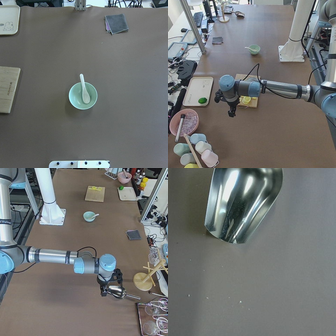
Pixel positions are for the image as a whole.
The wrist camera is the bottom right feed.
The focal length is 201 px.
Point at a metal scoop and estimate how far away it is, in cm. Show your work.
Position in the image: (243, 192)
Edge pixels: (211, 177), (279, 190)
Size in the image = √((279 - 211)² + (190 - 177)²) = 69 px
Actual size ≈ 9.7 cm
Depth = focal length · actual size / size in the image = 201 · 9.7 / 69 = 28.3 cm
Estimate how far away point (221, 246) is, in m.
0.316
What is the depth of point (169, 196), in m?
0.312
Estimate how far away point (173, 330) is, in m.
0.312
